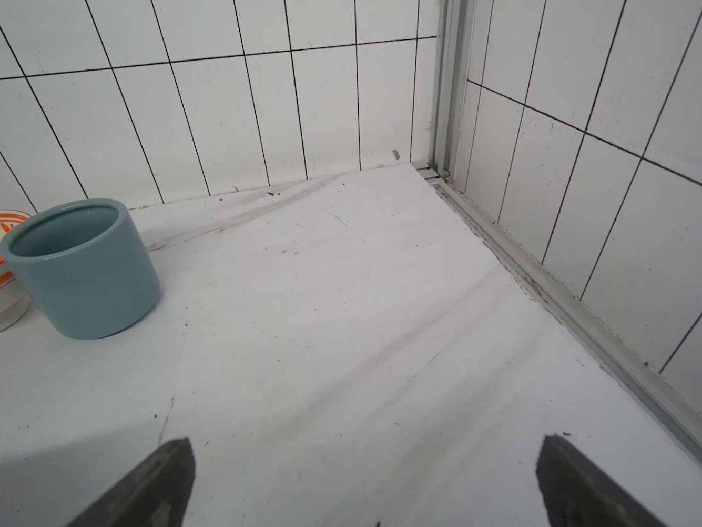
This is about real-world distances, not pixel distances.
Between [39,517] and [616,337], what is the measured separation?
40.5cm

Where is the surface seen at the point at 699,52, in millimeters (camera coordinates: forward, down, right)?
(205, -119, 211)

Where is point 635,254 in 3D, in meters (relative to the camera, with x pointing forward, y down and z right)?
(0.268, -0.007, 0.222)

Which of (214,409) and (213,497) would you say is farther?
(214,409)

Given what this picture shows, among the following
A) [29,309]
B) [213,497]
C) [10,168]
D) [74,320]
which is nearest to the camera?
[213,497]

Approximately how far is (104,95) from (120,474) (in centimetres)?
35.6

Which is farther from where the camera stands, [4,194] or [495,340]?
[4,194]

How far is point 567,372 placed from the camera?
231 millimetres

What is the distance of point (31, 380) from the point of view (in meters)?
0.245

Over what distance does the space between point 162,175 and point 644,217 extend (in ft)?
1.604

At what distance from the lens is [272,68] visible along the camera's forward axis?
405 millimetres

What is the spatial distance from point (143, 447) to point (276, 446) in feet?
0.249

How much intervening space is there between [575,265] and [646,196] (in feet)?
0.288

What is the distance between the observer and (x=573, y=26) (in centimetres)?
28.2

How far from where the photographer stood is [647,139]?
0.799 feet

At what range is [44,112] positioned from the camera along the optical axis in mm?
376

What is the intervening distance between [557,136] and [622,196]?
0.267ft

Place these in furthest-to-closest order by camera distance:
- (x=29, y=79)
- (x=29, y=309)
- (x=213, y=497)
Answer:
(x=29, y=79) > (x=29, y=309) > (x=213, y=497)

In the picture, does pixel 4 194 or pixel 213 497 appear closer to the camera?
pixel 213 497

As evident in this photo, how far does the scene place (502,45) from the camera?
0.363 m

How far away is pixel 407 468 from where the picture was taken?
19.1 cm

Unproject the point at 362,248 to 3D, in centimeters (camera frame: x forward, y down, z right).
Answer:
(34.6, -1.4, 1.1)

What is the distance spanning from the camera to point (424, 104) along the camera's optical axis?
1.550 ft
